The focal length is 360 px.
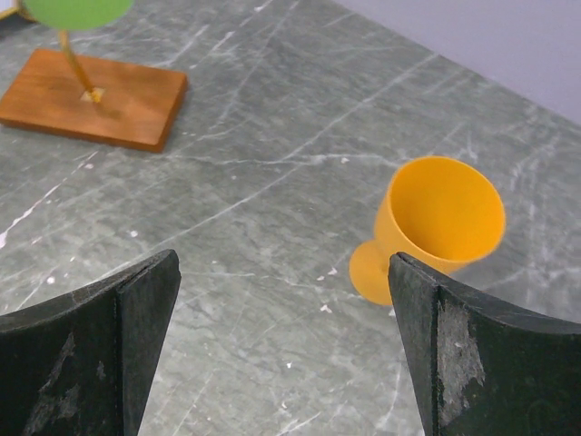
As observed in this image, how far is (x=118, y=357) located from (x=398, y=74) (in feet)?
1.740

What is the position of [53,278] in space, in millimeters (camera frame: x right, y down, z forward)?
(-260, 67, 376)

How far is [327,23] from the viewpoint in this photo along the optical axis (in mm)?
561

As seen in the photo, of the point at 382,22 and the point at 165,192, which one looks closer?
the point at 165,192

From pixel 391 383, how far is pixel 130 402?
308 mm

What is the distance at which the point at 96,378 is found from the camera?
0.085m

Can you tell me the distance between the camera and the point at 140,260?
15.34 inches

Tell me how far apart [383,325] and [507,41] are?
412 millimetres

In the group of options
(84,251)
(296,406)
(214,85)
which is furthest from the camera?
(214,85)

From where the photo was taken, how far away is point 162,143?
0.442 metres

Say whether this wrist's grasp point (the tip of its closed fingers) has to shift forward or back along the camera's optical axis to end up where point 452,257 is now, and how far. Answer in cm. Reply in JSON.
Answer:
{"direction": "forward", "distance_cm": 15.6}

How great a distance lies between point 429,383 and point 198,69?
20.08 inches

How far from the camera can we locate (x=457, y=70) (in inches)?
21.00

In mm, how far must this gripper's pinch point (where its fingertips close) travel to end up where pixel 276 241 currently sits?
259

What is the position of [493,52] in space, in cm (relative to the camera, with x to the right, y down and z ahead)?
(27.7, -23.0, 49.8)

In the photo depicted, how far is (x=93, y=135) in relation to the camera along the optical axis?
1.431ft

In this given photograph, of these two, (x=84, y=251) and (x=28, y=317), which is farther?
(x=84, y=251)

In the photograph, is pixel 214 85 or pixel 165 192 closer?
pixel 165 192

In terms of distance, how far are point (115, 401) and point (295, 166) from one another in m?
0.375

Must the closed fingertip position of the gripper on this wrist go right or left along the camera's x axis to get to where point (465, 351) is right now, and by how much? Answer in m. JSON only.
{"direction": "right", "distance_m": 0.044}

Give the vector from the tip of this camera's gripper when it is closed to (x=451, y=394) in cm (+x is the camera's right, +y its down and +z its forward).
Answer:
(4.4, 3.0, -5.7)

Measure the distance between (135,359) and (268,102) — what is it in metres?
0.431

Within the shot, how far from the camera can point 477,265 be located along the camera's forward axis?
0.407 m

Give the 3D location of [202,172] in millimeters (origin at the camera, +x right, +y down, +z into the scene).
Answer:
(-116, -53, 439)

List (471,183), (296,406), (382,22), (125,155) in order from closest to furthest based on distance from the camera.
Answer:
(471,183)
(296,406)
(125,155)
(382,22)

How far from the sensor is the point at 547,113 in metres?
0.508

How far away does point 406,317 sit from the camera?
0.128 metres
